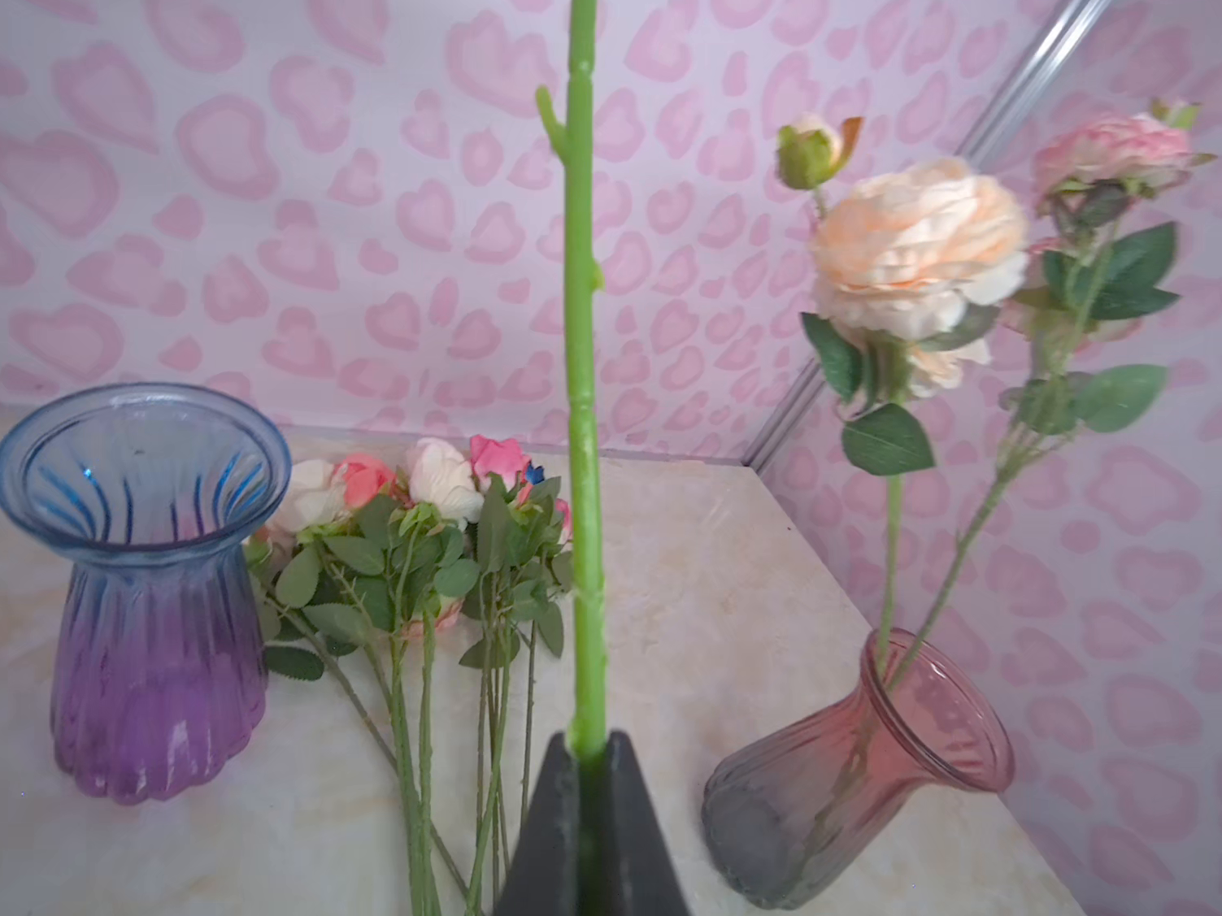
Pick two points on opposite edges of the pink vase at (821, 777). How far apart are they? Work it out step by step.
Actual size ≈ 22.6 cm
Edges: (707, 843), (976, 690)
Size in pixels = √((976 − 707)² + (843 − 690)²) = 309 px
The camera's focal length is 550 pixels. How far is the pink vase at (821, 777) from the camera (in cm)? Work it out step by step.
Depth = focal length × actual size ÷ size in pixels = 550 × 22.6 ÷ 309 = 40.2 cm
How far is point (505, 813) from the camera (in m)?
0.398
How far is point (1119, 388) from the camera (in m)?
0.345
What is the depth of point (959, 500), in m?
0.725
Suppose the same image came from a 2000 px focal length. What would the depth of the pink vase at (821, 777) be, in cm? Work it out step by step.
Depth = focal length × actual size ÷ size in pixels = 2000 × 22.6 ÷ 309 = 146.3 cm
